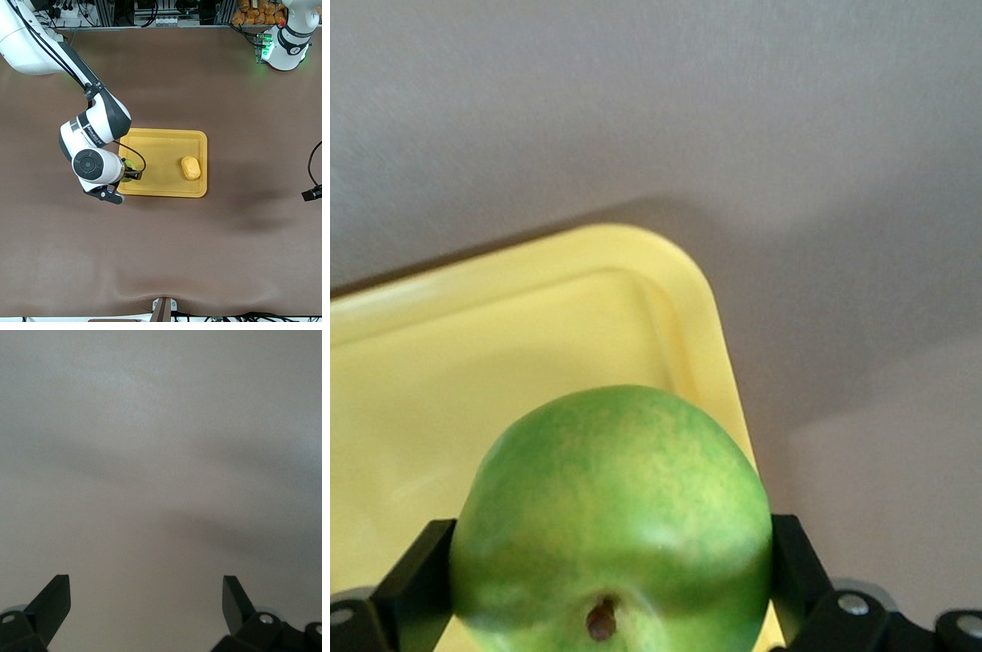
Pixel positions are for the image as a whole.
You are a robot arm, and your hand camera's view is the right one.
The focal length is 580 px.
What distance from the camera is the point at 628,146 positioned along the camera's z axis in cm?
20.6

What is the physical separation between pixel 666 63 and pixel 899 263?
11.7 cm

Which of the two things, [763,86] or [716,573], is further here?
[763,86]

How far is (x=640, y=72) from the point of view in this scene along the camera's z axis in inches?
7.71

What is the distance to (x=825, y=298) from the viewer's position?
0.232 meters

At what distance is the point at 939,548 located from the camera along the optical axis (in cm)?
28.8

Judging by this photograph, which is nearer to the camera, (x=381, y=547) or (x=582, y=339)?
(x=582, y=339)

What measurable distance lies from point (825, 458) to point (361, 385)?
20.4cm

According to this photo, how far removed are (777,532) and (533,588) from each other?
0.193ft

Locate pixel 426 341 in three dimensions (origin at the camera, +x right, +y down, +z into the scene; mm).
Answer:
(-92, 6, 229)

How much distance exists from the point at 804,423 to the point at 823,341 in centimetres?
4.0

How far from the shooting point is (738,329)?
0.237 m

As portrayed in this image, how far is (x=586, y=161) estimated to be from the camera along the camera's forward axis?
0.207 meters

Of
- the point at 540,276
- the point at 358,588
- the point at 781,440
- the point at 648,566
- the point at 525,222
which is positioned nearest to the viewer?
the point at 648,566

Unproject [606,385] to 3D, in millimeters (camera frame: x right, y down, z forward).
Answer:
(-21, 24, 239)

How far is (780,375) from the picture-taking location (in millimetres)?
246

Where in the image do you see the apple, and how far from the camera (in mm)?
[611,536], 119 mm

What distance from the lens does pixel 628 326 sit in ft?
0.750
